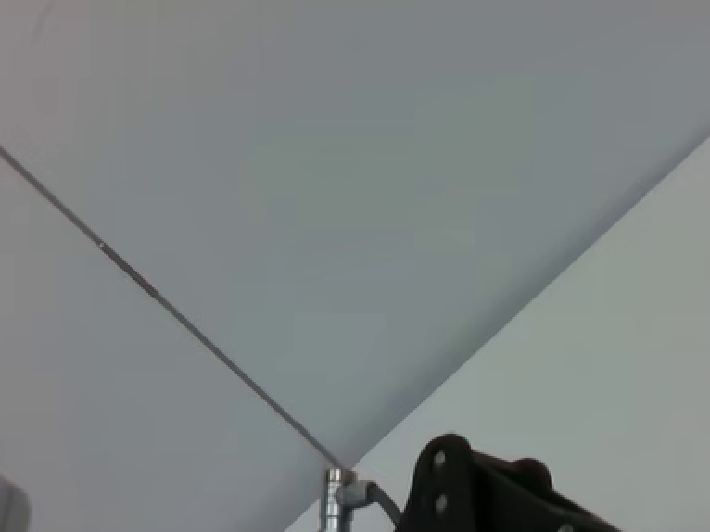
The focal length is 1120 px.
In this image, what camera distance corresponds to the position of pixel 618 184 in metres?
0.732

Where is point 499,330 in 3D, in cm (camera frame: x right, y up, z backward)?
(9.6, -4.3, -74.0)

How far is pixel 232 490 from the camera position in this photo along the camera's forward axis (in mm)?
724

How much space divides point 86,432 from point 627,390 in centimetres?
32.1

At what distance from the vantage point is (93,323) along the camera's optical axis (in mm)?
666

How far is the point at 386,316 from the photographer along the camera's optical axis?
71.5 cm

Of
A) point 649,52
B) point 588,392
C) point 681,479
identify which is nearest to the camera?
point 681,479

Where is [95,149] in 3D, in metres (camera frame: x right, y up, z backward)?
(-0.143, 0.064, -0.635)

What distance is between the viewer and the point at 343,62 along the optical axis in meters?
0.656

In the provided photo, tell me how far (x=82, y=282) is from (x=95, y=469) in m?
0.121

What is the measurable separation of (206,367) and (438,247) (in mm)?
162

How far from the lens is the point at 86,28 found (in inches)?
24.17

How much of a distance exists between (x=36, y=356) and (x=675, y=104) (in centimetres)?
42.8

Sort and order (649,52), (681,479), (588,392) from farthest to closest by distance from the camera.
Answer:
(649,52) → (588,392) → (681,479)

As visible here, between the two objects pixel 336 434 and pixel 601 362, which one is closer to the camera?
pixel 601 362

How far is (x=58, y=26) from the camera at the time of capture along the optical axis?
61.0 centimetres

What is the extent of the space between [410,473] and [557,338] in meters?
0.122

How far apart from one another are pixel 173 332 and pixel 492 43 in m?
0.259

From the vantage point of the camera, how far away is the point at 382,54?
2.169ft

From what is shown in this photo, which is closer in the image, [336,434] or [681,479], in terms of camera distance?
[681,479]

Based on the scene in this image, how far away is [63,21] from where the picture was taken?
2.000 feet

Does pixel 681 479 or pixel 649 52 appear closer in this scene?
pixel 681 479

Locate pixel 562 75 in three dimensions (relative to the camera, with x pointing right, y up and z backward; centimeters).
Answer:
(12.9, 11.9, -69.6)
